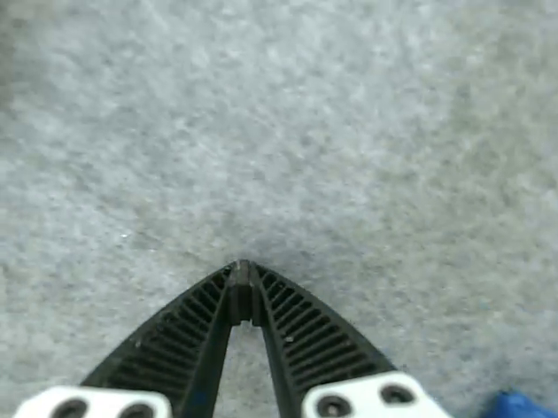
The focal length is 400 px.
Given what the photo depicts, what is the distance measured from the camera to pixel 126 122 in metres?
0.109

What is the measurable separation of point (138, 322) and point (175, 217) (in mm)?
37

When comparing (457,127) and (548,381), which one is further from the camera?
(548,381)

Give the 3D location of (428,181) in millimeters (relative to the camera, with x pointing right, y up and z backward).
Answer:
(43, 8, -119)

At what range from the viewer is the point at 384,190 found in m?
0.118

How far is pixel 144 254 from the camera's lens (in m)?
0.119

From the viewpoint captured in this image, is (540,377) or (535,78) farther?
(540,377)

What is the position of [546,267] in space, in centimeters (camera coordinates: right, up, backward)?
(8.4, -1.8, -12.9)

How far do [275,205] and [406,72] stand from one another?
0.166 ft

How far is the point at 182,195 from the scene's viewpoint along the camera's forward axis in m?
0.115

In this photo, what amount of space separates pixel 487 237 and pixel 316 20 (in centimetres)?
8.1

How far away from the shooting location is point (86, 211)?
11.5cm

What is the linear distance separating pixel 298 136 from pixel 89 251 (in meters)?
0.070

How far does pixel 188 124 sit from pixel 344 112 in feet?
0.141

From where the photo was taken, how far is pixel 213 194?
11.6 centimetres

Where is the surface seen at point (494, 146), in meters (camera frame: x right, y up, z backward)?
(0.062, 0.018, -0.117)

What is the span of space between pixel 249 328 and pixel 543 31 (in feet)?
0.392

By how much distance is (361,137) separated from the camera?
0.373 ft

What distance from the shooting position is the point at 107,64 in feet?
0.341

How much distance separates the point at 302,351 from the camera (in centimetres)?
8.8

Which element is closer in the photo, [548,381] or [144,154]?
[144,154]
